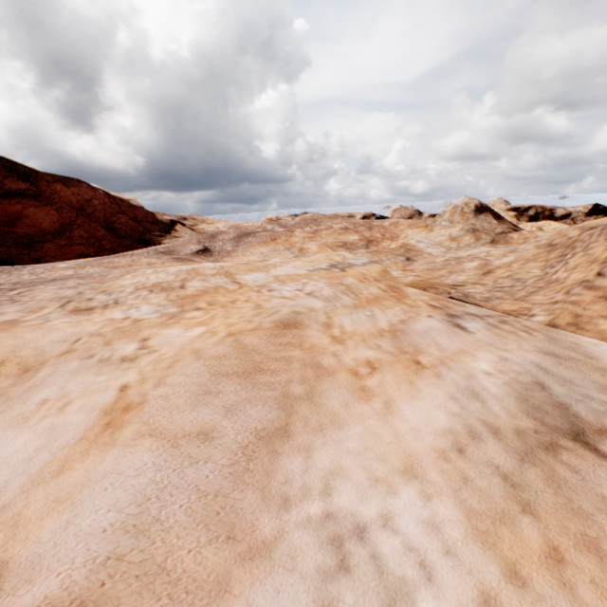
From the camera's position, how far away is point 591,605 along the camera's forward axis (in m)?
1.38

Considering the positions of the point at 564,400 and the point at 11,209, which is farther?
the point at 11,209

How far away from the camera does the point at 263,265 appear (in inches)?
327

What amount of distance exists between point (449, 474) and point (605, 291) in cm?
521

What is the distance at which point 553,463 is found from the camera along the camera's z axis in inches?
80.8

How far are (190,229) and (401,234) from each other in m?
26.6

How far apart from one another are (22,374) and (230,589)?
10.9ft

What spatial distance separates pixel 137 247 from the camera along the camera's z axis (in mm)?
25781

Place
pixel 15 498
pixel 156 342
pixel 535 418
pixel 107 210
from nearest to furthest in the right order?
pixel 15 498, pixel 535 418, pixel 156 342, pixel 107 210

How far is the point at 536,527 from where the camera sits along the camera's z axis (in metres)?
1.69

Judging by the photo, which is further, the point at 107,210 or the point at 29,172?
the point at 107,210

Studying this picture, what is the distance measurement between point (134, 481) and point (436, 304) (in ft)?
14.8

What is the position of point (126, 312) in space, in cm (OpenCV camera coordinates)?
(-290, 15, 498)

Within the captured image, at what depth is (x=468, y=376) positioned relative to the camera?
3.02 meters

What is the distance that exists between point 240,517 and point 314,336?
2.36 m

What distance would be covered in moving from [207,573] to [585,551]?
6.44 ft

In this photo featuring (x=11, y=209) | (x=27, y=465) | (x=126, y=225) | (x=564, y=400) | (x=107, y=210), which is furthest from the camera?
(x=126, y=225)

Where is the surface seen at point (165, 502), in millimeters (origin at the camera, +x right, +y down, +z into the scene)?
(-859, 1237, 1890)

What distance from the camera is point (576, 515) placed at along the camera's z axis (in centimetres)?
173

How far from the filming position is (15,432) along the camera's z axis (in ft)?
8.05

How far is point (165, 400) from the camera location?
106 inches

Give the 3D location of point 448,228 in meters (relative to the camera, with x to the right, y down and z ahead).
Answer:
(9.90, -5.16, 20.77)

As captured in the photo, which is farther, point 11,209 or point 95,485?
point 11,209
